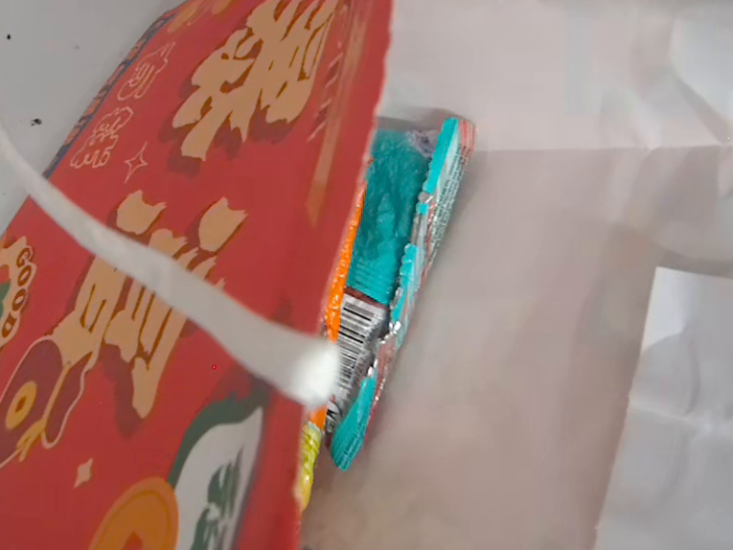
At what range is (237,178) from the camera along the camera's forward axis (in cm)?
15.0

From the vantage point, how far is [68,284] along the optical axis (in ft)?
0.61

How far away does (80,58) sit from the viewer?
1.164ft

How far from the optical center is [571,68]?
240 millimetres

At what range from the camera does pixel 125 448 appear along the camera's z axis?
5.20 inches

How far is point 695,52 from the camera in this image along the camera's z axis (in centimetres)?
21.3

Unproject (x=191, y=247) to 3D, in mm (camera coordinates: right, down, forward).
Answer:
(-41, -6, 146)

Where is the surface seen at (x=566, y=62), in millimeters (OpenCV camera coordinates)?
(65, -69, 238)

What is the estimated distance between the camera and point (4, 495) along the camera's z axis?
163 mm

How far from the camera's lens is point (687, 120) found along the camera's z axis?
0.814 ft

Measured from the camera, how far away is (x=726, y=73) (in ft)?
0.72
